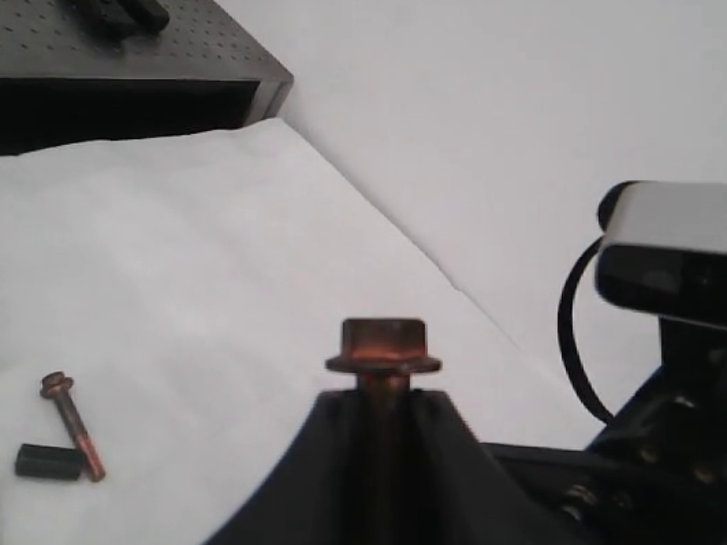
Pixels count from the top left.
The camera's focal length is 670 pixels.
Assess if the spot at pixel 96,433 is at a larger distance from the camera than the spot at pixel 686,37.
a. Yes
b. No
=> b. No
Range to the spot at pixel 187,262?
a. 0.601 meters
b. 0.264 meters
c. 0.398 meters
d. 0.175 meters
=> a. 0.601 meters
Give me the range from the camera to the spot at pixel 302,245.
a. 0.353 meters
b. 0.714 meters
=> b. 0.714 meters
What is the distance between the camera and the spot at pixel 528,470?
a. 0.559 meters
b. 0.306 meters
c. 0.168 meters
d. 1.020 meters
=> c. 0.168 meters
